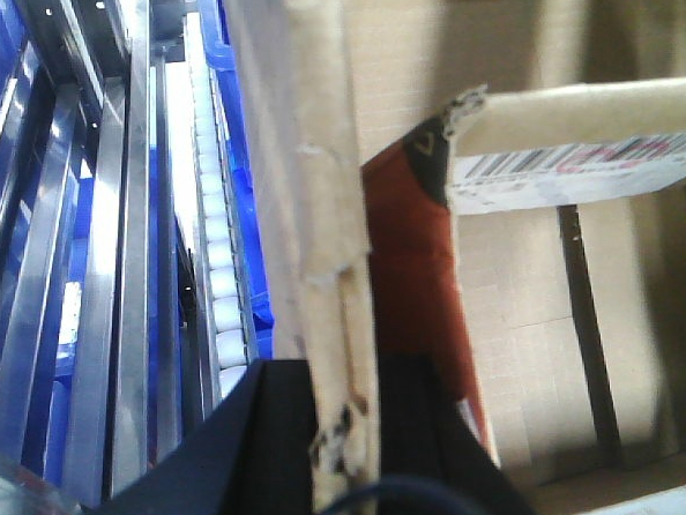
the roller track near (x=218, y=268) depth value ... 53.4 cm.
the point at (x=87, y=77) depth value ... 68.0 cm.
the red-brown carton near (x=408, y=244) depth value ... 11.1 cm.
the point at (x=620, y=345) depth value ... 29.1 cm.
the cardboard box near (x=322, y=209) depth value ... 7.9 cm.
